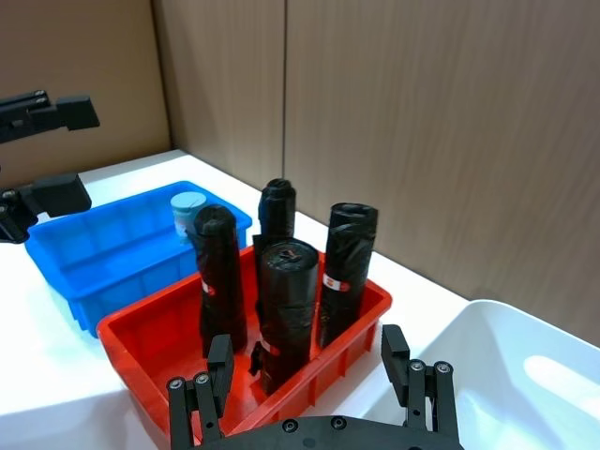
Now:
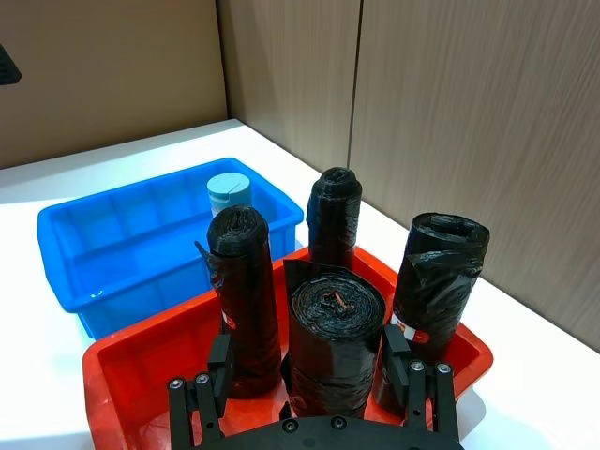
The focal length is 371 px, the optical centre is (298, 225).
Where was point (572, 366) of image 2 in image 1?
[452, 309]
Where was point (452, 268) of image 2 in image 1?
[357, 234]
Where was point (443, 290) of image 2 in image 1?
[353, 250]
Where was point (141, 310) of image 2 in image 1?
[128, 302]
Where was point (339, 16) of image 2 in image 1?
[268, 66]
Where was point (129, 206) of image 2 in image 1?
[101, 224]
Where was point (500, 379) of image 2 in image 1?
[405, 323]
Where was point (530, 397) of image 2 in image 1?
[424, 332]
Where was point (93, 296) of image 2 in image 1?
[90, 289]
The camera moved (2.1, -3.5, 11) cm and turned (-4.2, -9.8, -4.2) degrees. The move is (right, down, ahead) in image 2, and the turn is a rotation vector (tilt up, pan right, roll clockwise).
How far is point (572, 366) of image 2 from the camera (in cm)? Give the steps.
Same point in image 1: (452, 309)
Lens distortion: small
Corrected for the turn = (452, 309) rotated by (4.2, 9.8, 4.2) degrees = (523, 301)
Disparity in y = 301 - 366 = -65 px
Pixels from centre = 301 - 225 = 76 px
Depth = (focal length * move down - pixels from centre * move ahead) / disparity = (371 * (-3.5) - 76 * 11) / (-65) = (-1298.5 - 836) / (-65) = -2134.5 / (-65) = 32.8 cm
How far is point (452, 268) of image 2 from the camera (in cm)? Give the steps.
Same point in image 1: (357, 234)
Lens distortion: small
Corrected for the turn = (357, 234) rotated by (4.2, 9.8, 4.2) degrees = (425, 213)
Disparity in y = 213 - 268 = -55 px
Pixels from centre = 213 - 225 = -12 px
Depth = (focal length * move down - pixels from centre * move ahead) / disparity = (371 * (-3.5) - (-12) * 11) / (-55) = (-1298.5 - (-132)) / (-55) = -1166.5 / (-55) = 21.2 cm
